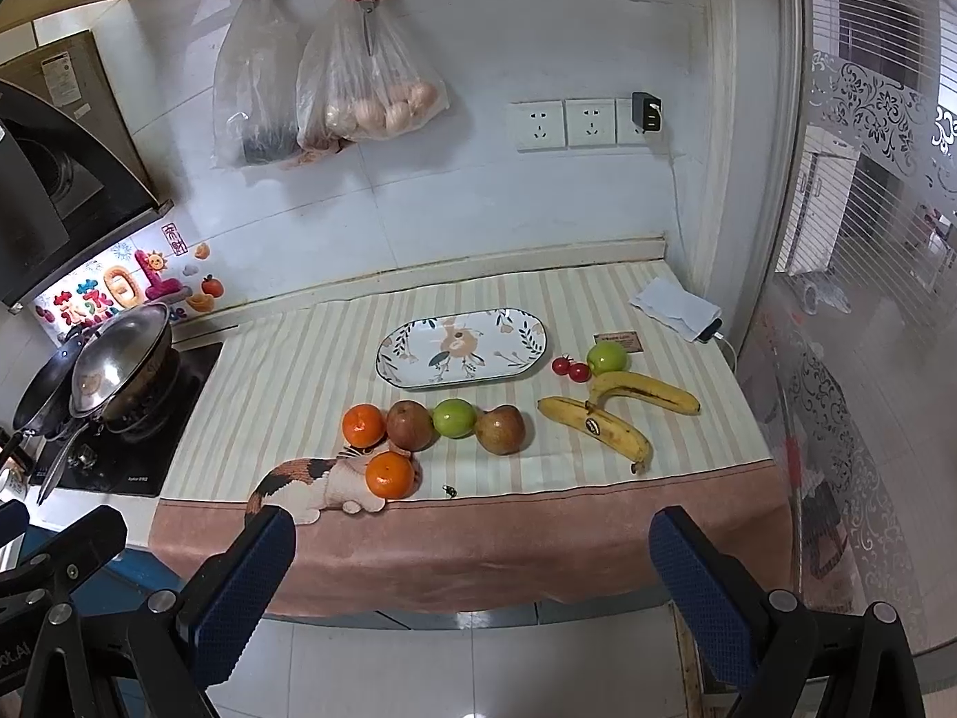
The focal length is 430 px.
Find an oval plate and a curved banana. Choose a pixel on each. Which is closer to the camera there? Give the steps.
Oval plate: at (472, 346), depth ≈ 70.6 cm
Curved banana: at (618, 434), depth ≈ 52.6 cm
Depths: 52.6 < 70.6
Closer to the camera: curved banana
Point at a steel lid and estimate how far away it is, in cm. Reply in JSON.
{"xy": [120, 344], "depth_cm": 64.0}
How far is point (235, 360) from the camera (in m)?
0.814
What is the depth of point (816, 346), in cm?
50.8
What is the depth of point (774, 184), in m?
0.508
